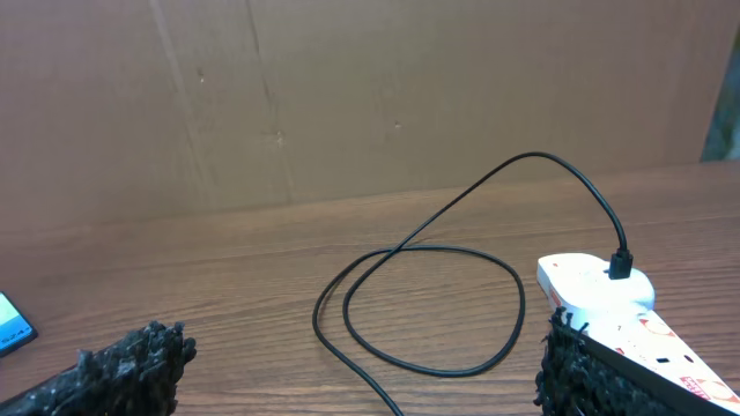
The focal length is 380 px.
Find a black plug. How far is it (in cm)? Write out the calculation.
Location: (620, 266)
Edge pixels: (618, 279), (624, 248)
Size in pixels = √((624 − 618)² + (279 − 248)²) = 32 px
True size ≈ 2.4 cm
Distance = focal length × true size ÷ size in pixels = 380 × 2.4 ÷ 32 = 28.5 cm
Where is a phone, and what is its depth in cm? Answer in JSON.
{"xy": [19, 333], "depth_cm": 41.0}
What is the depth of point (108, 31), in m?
0.554
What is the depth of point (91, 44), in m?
0.563
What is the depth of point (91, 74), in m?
0.582
